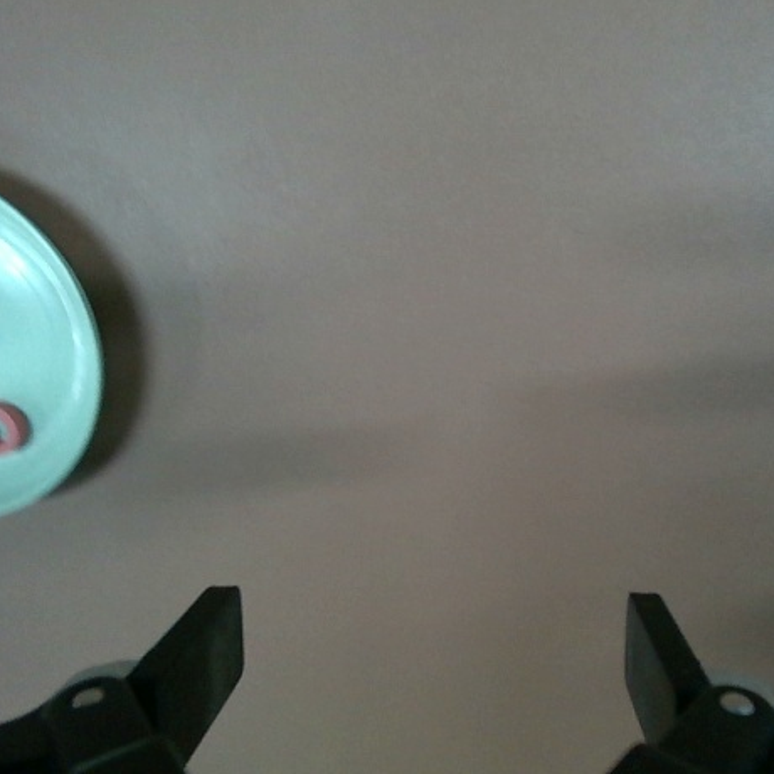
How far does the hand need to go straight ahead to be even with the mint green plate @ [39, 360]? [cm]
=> Roughly 20.6 cm
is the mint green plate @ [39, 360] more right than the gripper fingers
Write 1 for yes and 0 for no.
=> 0
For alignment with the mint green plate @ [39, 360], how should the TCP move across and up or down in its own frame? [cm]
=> Left: 23.6 cm, up: 5.4 cm
